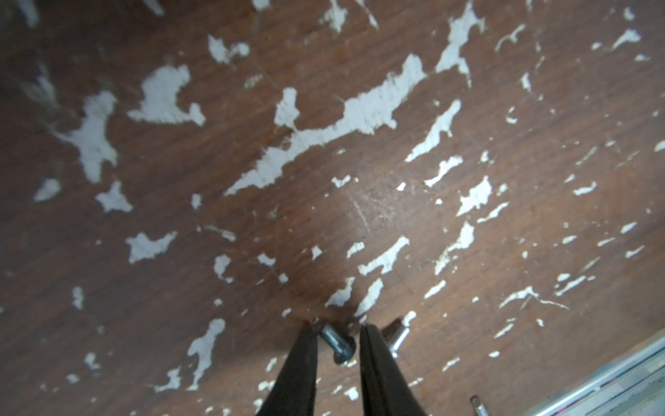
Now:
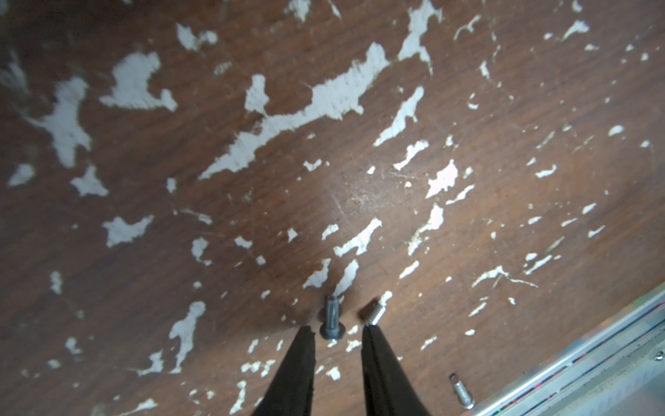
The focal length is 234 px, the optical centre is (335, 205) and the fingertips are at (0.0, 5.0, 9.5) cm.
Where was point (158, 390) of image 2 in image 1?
[174, 407]
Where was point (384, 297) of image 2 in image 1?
[408, 317]
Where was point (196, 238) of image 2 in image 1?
[219, 255]
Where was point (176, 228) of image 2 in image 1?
[199, 244]
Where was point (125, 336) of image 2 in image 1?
[144, 353]
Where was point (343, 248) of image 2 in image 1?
[368, 266]
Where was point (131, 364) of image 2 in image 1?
[148, 380]
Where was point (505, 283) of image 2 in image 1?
[534, 304]
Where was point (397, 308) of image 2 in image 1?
[420, 329]
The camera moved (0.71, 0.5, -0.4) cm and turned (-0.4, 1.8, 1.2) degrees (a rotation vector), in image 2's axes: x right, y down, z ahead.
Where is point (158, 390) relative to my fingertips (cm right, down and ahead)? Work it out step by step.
Match in image 1: (174, 407)
Lens distortion: small
With the camera's turn undone = (174, 407) rotated by (0.4, -1.8, -1.2) degrees = (168, 412)
Shift in y = 412 - 390 = 22 px
Pixels from centre = 412 - 205 = 207 px
Depth = (focal length × move down - pixels from centre × move ahead) / shift = (234 × 0.5 - 207 × (-0.4)) / 22 = (117 - (-82.8)) / 22 = 199.8 / 22 = 9.1 cm
Right of the camera ≈ -6.9 cm
Down from the camera ≈ 6.8 cm
Offset = (right, down, depth) - fingertips = (-6.9, 6.8, 9.1) - (0.0, 5.0, 9.5) = (-6.9, 1.8, -0.4) cm
Would closing now pinch that exact spot? no
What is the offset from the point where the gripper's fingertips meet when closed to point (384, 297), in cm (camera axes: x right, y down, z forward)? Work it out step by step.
Match in image 1: (408, 317)
Lens distortion: small
With the camera's turn undone = (408, 317) rotated by (0.4, -1.8, -1.2) degrees = (402, 313)
Shift in x = 402 - 384 = 18 px
Pixels from centre = 402 - 335 = 67 px
Depth = (focal length × move right - pixels from centre × move ahead) / shift = (234 × 0.71 - 67 × (-0.4)) / 18 = (166.14 - (-26.8)) / 18 = 192.94 / 18 = 10.7 cm
Right of the camera ≈ 2.3 cm
Down from the camera ≈ 4.0 cm
Offset = (right, down, depth) - fingertips = (2.3, 4.0, 10.7) - (0.0, 5.0, 9.5) = (2.3, -1.0, 1.2) cm
Would closing now pinch that exact spot? no
